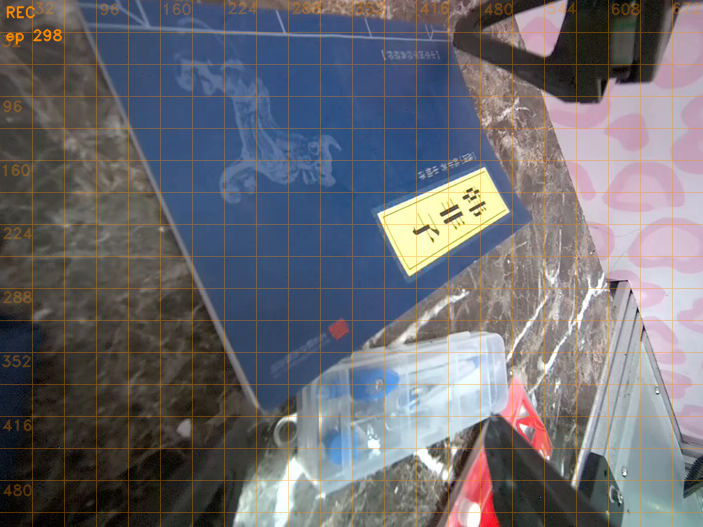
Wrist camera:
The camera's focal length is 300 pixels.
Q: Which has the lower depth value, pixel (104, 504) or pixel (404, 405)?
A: Pixel (104, 504).
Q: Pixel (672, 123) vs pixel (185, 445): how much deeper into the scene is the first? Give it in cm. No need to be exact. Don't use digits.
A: Seventeen centimetres.
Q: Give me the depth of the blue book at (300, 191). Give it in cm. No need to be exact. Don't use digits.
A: Twelve centimetres.
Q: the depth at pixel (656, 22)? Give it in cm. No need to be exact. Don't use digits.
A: Ten centimetres.
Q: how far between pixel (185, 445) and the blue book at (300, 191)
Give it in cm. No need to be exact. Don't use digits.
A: Nine centimetres.
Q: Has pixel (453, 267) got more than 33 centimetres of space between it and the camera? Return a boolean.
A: False
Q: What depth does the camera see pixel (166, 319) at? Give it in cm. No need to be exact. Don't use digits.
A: Ten centimetres.
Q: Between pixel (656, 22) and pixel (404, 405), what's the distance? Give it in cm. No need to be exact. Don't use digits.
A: Seventeen centimetres.
